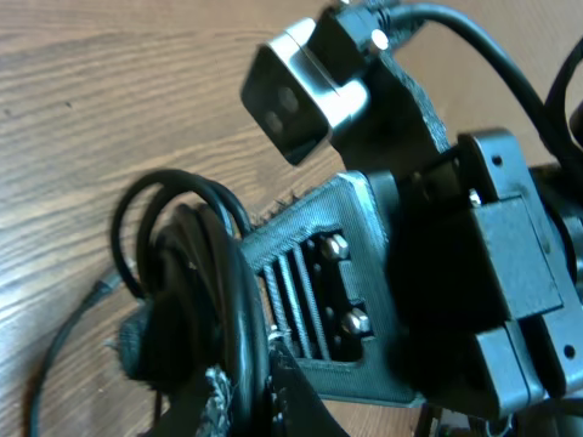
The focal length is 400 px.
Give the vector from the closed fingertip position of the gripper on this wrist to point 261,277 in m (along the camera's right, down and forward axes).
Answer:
(0.001, -0.017, 0.016)

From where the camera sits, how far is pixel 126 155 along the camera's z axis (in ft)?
0.957

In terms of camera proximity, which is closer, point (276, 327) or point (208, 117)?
point (276, 327)

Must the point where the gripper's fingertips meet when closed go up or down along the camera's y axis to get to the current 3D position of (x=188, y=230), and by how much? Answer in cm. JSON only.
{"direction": "up", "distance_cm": 3.1}

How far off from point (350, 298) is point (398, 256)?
0.018 m

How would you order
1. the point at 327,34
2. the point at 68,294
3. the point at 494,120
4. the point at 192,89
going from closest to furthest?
the point at 327,34 → the point at 68,294 → the point at 192,89 → the point at 494,120

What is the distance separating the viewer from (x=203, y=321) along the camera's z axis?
9.7cm

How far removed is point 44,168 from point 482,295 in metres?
0.255

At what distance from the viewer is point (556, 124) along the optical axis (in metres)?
0.139

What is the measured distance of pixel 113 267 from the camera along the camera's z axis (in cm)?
25.0

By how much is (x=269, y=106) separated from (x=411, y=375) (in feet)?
0.346

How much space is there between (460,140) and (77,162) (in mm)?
247

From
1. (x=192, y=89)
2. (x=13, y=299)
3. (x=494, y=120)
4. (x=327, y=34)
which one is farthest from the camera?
(x=494, y=120)

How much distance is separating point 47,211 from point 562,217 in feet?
0.840

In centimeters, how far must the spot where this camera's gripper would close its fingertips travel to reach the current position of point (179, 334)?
2.1

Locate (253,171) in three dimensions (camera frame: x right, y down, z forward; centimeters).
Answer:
(-4.0, -4.8, 40.1)

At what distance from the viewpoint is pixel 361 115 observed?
0.470 feet

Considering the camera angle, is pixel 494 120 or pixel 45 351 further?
pixel 494 120

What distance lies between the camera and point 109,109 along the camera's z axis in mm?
297

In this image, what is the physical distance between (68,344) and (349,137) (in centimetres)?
18.9

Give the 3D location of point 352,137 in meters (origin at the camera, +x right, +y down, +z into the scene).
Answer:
(0.023, -0.031, 0.154)

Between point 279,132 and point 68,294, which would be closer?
point 279,132

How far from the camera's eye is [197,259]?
0.098 m

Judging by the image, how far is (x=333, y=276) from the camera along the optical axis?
111mm

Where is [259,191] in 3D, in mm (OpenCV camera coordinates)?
(-33, -27, 395)

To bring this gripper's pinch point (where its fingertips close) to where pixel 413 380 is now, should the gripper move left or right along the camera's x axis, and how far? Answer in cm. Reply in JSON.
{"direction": "right", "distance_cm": 4.1}

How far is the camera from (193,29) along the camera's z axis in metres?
0.424
